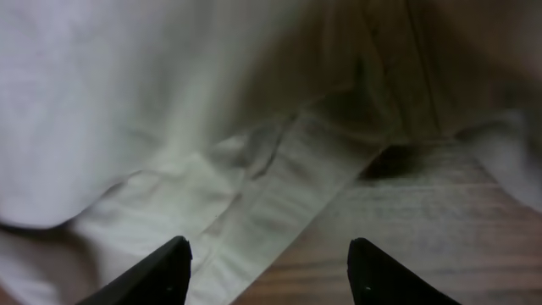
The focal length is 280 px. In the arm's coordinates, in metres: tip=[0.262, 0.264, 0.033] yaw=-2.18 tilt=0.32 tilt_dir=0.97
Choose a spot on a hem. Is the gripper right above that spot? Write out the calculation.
Hem: pixel (279, 177)
Where the gripper would land: (294, 195)
Gap right in the picture ≈ -0.007 m
Gap up in the picture ≈ 0.008 m
Picture right, in the arm's axes = (cos(yaw), sin(yaw)) = (cos(-2.18), sin(-2.18)) = (-0.572, -0.820)
Picture up, in the arm's axes = (-sin(yaw), cos(yaw)) = (0.820, -0.572)
Move = gap right × picture right + gap up × picture up = -0.007 × (-0.572, -0.820) + 0.008 × (0.820, -0.572) = (0.011, 0.001) m
Goal = tip + move = (0.262, 0.264) + (0.011, 0.001) = (0.273, 0.265) m
Distance to move = √(0.011² + 0.001²) = 0.011 m
Lined up (within 0.02 m)? 0.011 < 0.02, so yes
